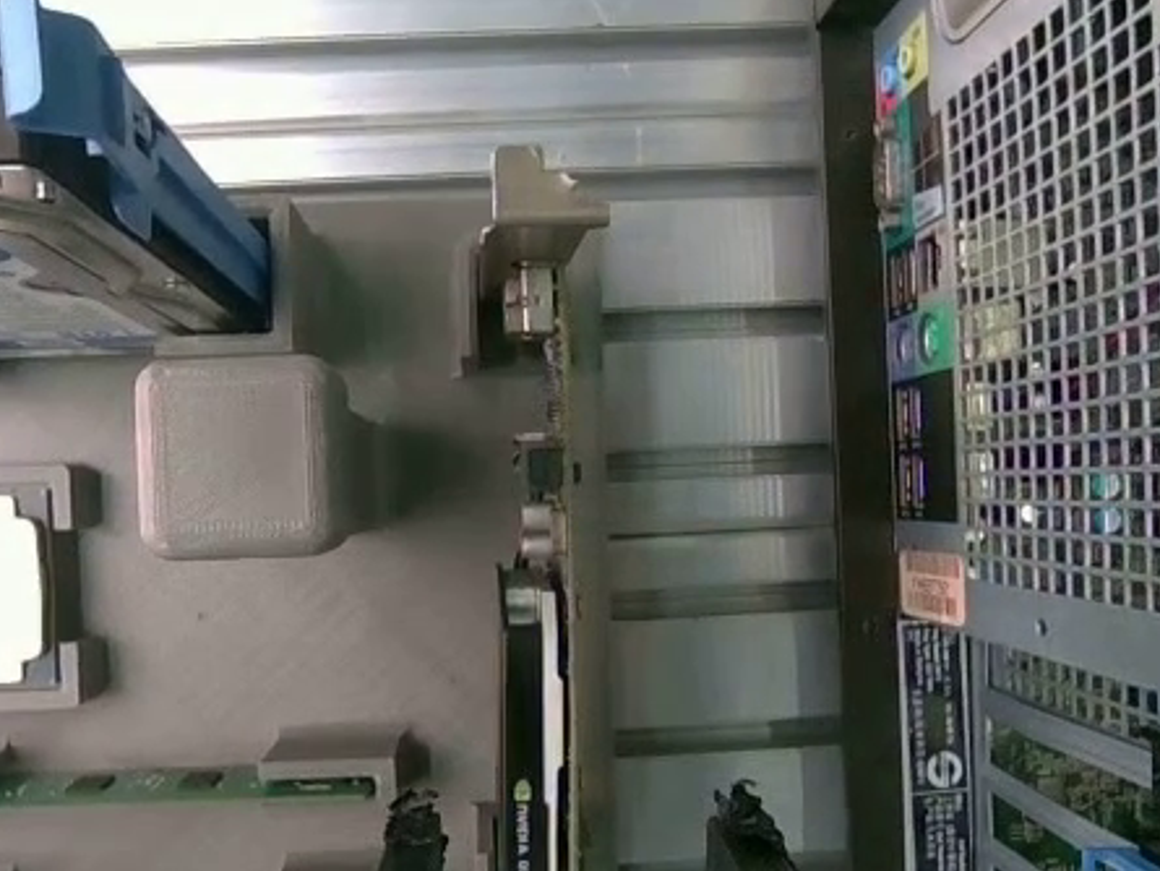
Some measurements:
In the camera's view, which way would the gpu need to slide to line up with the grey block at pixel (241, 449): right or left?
left
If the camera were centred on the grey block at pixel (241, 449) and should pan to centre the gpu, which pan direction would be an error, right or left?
left
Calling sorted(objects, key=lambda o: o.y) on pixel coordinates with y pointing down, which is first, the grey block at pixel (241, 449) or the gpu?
the grey block
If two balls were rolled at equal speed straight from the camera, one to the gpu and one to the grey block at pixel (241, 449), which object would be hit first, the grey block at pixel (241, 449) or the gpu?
the grey block
